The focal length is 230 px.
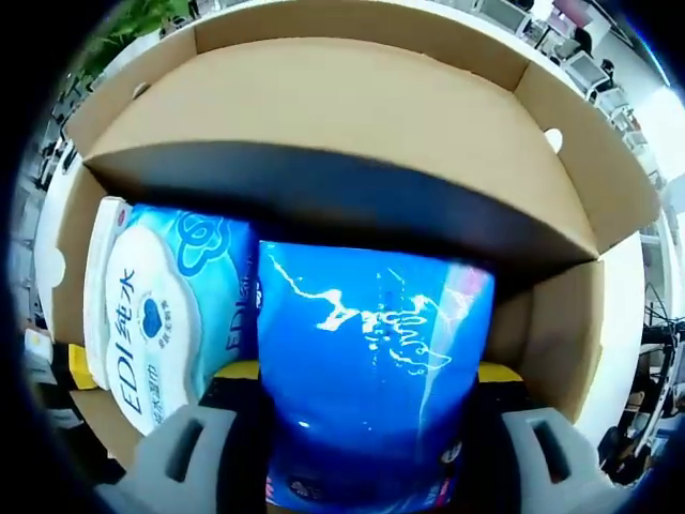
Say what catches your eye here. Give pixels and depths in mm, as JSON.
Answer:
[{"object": "blue soft pack", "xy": [374, 375], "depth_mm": 73}]

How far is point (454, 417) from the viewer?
0.231ft

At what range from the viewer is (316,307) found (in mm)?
78

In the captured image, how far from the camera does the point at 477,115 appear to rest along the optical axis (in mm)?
71

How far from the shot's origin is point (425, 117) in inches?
2.40

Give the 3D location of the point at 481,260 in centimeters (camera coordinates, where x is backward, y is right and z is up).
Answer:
(-8.2, 4.9, 0.0)

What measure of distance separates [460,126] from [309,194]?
0.057 metres

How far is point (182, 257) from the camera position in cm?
7.2

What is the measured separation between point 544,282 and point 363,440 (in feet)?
0.327

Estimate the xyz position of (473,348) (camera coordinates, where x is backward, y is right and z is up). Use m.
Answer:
(-0.078, 0.046, -0.035)

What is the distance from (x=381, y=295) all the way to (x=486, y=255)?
44mm

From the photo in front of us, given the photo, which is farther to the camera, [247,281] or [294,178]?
[247,281]

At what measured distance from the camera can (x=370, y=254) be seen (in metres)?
0.082

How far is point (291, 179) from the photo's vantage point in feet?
0.206

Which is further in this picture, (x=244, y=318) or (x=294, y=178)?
(x=244, y=318)

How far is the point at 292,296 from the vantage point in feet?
0.261

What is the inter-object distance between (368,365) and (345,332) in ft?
0.048
